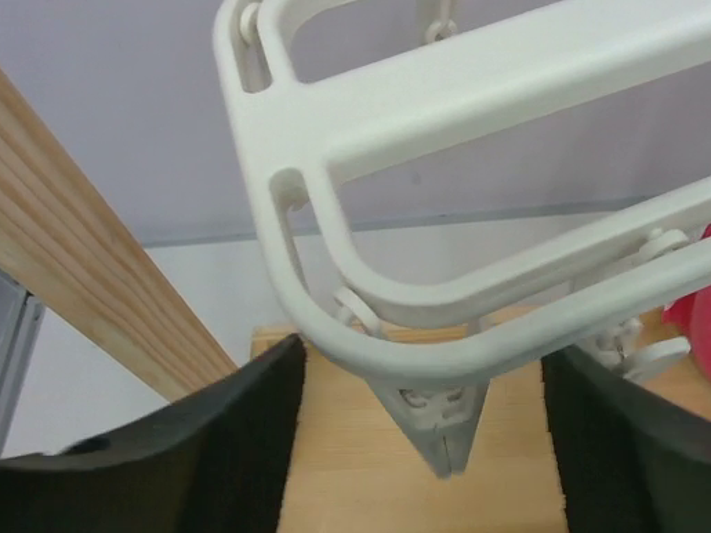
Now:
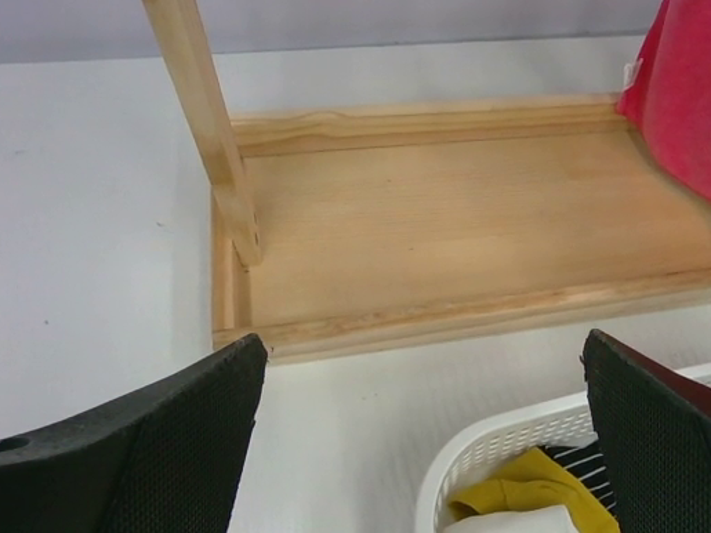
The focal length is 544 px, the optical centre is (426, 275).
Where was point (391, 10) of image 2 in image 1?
[436, 192]
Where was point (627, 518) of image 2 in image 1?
on the gripper
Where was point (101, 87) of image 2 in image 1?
[167, 276]
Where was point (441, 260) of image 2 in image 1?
[463, 482]
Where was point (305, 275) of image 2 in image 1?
[329, 494]
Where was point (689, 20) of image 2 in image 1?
out of view
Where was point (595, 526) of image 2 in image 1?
out of view
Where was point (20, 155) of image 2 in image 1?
[93, 349]
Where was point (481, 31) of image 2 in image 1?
[529, 202]
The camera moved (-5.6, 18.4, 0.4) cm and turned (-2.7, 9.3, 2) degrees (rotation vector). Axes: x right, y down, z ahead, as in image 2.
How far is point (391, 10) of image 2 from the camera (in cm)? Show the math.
Same point in image 1: (436, 192)
Lens distortion: small
Without the rotation = (436, 192) rotated by (2.7, -9.3, -2) degrees = (343, 166)
Parallax in y = 166 − 10 = 156 px
Pixels from centre = 166 − 275 = -109 px
Depth = (focal length × move down − pixels from centre × move ahead) / parallax = (544 × 18.4 − (-109) × 0.4) / 156 = (10009.6 − (-43.6)) / 156 = 10053.2 / 156 = 64.4 cm
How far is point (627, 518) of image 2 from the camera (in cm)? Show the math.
Same point in image 1: it moves with the camera, so can't triangulate
Depth by eye ≈ 11.6 cm
